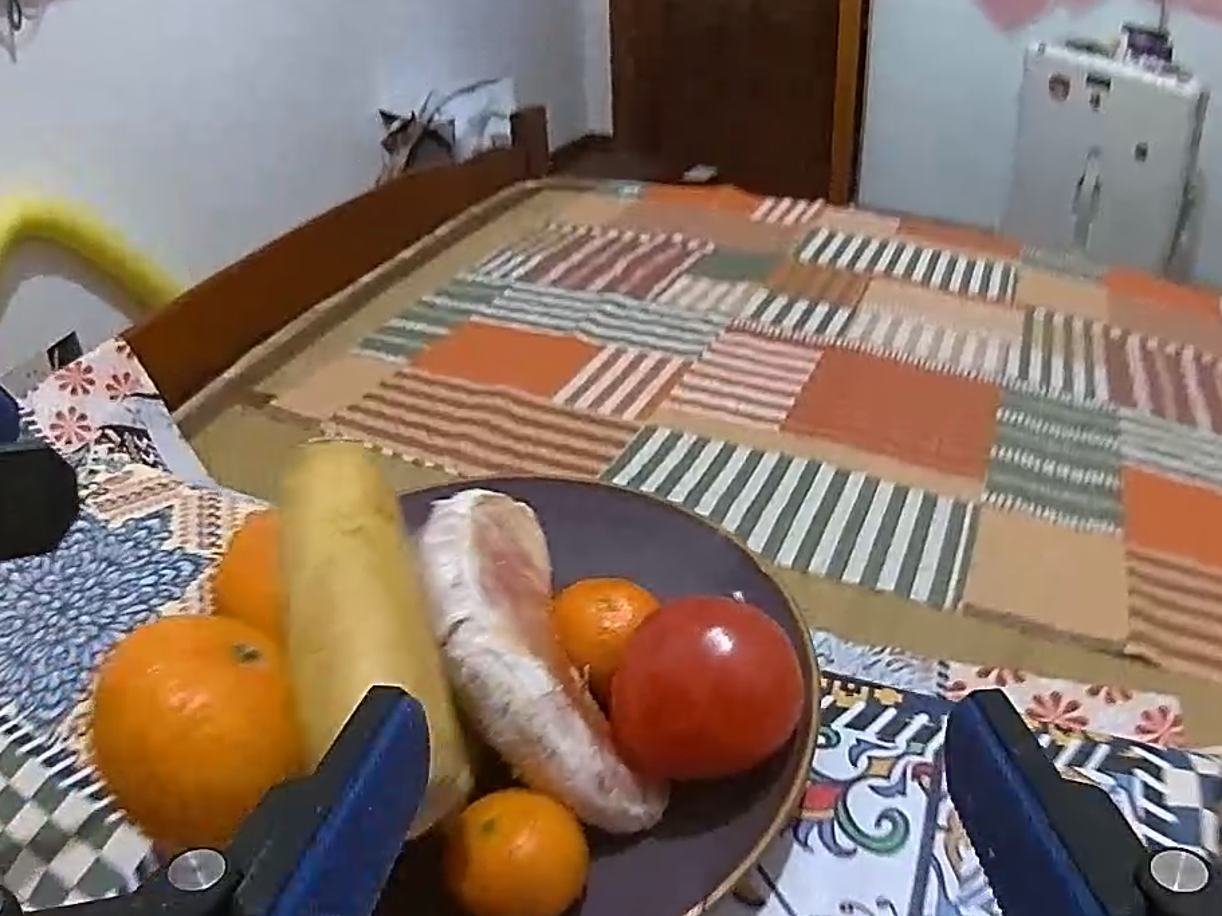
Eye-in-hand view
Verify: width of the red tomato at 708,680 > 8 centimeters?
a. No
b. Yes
a
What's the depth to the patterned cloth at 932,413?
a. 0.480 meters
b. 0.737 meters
b
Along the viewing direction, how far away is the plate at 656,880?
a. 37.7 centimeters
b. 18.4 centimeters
b
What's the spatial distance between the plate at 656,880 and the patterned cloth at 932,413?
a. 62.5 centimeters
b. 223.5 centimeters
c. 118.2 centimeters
a
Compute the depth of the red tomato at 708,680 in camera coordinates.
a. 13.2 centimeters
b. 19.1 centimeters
b
